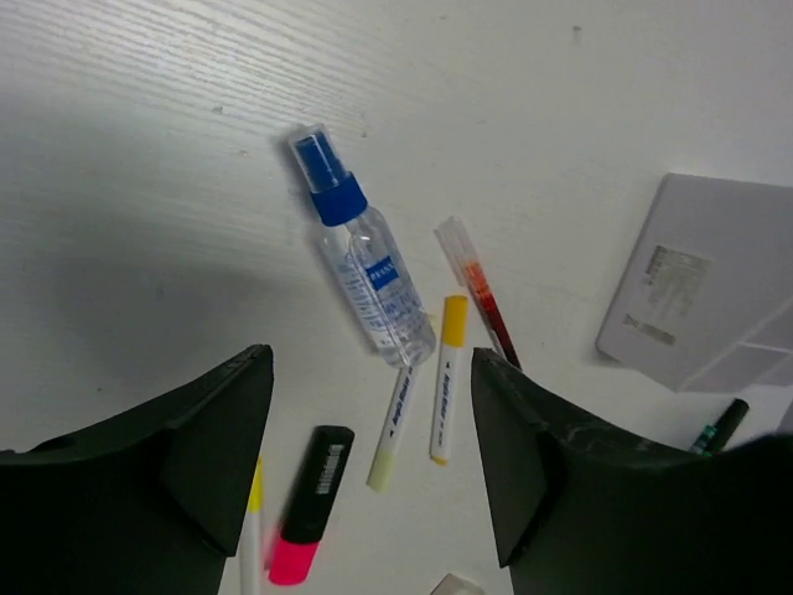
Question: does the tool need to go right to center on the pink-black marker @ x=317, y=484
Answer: no

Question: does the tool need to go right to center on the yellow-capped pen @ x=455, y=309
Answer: yes

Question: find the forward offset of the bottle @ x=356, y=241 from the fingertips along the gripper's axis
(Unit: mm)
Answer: 82 mm

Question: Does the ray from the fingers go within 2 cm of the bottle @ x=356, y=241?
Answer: no

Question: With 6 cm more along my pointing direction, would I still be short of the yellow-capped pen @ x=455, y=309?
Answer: yes

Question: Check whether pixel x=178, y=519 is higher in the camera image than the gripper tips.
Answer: no

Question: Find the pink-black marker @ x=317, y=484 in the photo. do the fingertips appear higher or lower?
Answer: higher

